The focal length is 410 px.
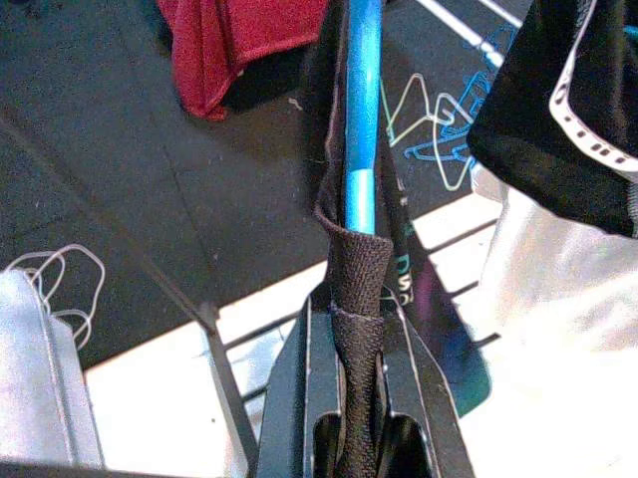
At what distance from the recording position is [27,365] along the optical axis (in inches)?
21.08

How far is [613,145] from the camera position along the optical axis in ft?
1.046

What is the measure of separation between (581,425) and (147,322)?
948 mm

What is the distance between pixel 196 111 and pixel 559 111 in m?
1.237

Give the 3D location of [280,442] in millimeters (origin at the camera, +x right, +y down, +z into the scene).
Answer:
(-6, 32, 62)

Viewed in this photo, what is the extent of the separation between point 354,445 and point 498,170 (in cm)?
40.4

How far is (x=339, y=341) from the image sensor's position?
7.6 centimetres

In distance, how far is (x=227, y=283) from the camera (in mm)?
1003

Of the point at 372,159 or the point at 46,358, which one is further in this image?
the point at 46,358

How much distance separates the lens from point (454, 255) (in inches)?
39.62

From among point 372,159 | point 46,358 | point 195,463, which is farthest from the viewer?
point 195,463

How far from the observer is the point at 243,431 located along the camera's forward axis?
0.800 m

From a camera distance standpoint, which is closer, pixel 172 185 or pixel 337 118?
pixel 337 118

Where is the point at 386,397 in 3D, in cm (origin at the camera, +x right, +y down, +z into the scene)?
(1.1, 2.7, 7.0)

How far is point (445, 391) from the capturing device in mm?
71

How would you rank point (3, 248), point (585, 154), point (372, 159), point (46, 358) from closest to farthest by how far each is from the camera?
point (372, 159), point (585, 154), point (46, 358), point (3, 248)

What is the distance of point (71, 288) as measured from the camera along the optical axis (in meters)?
1.013

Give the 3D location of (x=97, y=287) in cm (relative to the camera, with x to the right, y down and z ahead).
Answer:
(-56.2, 12.3, 100.9)

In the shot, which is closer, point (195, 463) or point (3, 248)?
point (195, 463)

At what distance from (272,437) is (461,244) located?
1.026m

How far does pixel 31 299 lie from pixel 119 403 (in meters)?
0.346

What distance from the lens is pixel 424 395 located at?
6.9 centimetres
